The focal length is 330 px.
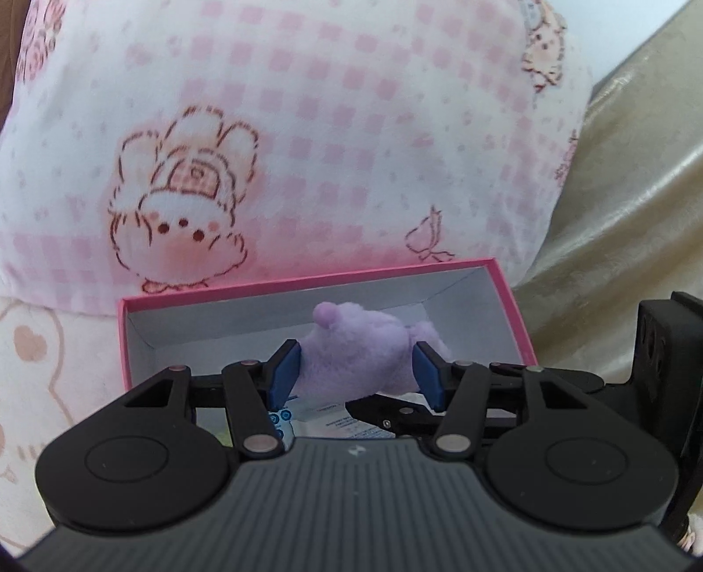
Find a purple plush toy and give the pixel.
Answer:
(356, 357)

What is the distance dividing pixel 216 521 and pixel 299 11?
23.3cm

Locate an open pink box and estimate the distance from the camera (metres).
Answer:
(308, 282), 0.184 metres

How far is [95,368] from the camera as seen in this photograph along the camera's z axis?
17.7 cm

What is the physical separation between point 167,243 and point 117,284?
0.174 feet

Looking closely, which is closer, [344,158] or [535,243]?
[344,158]

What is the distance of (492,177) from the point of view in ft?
0.951

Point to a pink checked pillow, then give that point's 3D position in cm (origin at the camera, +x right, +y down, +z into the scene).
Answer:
(308,132), at (-3.2, -9.3, 20.4)

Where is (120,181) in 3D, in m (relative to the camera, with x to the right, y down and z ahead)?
(-0.143, -0.055, 0.157)

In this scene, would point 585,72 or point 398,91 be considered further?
point 585,72

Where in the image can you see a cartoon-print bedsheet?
(31,352)

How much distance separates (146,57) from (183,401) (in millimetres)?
186

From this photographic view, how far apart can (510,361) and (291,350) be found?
21.5 cm

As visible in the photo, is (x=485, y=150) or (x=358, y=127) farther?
(x=485, y=150)

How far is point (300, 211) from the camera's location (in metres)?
0.228

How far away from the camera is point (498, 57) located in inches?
8.57

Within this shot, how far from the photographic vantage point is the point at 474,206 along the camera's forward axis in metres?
0.299

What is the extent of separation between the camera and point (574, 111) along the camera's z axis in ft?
0.947

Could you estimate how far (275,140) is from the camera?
0.198m

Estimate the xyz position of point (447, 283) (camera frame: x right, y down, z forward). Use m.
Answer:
(0.086, 0.010, 0.297)

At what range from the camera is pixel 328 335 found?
0.442 feet
